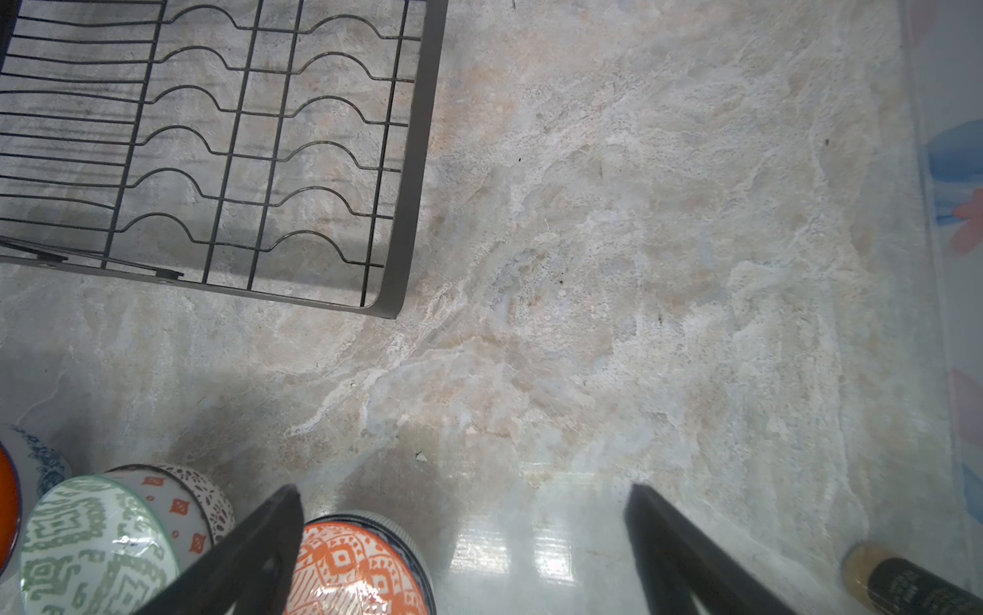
1. Suppose the image were accidentally flipped top-to-bottom. On which side of centre would the patterned bowl at (97, 556) then be, right or left? Format: JSON
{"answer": "left"}
2. In a left-to-right scan of the image, is the dish rack at (213, 139) met after or before the midpoint? Format: JSON
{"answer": "before"}
